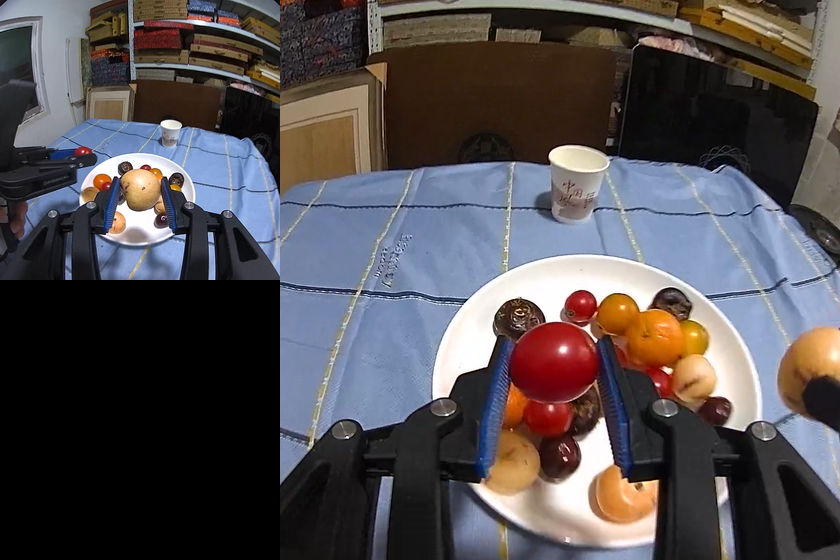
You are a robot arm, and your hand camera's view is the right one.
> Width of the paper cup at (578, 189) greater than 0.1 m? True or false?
False
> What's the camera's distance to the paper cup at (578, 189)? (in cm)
About 38.5 cm
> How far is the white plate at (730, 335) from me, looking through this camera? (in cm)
About 26.6 cm
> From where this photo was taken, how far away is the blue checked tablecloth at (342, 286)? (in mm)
About 307 mm
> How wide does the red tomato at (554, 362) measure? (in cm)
About 3.0 cm
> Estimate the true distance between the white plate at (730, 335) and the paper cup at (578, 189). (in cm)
About 23.4 cm
